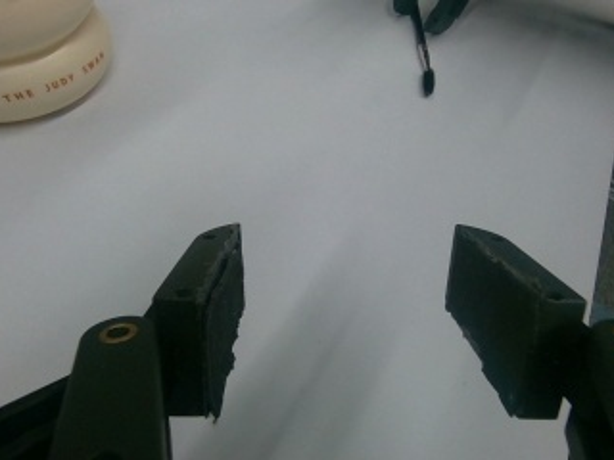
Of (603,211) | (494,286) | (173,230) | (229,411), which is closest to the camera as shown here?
(494,286)

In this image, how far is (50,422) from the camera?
0.209 ft

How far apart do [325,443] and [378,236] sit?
96 mm

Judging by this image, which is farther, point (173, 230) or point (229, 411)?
point (173, 230)

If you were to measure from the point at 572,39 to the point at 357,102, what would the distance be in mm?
232

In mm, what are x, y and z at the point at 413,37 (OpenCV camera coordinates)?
(80, -144, 310)

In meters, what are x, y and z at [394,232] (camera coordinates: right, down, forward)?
(0.043, 0.001, 0.207)

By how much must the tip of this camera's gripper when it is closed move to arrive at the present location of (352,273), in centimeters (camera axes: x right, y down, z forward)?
(1.0, 1.2, 7.7)

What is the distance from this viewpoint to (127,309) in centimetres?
16.5

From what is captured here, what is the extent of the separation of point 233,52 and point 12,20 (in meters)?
0.125

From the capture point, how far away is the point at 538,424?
165mm

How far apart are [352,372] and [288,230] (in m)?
0.070

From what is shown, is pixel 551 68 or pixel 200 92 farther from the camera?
pixel 551 68

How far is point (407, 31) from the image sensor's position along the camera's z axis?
0.313 meters

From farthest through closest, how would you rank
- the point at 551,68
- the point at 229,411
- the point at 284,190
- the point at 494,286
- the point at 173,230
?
the point at 551,68 → the point at 284,190 → the point at 173,230 → the point at 229,411 → the point at 494,286

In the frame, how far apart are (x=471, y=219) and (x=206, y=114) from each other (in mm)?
155

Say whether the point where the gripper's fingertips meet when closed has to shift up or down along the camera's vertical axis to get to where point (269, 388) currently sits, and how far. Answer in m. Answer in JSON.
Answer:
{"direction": "down", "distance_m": 0.052}

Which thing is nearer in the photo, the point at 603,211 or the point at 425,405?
the point at 425,405

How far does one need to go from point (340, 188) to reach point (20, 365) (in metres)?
0.155

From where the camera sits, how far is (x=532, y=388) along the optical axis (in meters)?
0.072

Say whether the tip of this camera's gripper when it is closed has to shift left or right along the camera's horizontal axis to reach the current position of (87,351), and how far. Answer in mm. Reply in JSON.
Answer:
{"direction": "left", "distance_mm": 45}

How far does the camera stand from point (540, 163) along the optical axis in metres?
0.254

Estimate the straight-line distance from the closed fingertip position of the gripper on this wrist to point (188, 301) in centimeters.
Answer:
5.3

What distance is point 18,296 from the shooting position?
0.161 m

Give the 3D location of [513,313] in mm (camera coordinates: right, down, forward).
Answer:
(38, 15, 75)

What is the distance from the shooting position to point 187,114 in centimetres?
22.9

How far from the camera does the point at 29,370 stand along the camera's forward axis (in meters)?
0.147
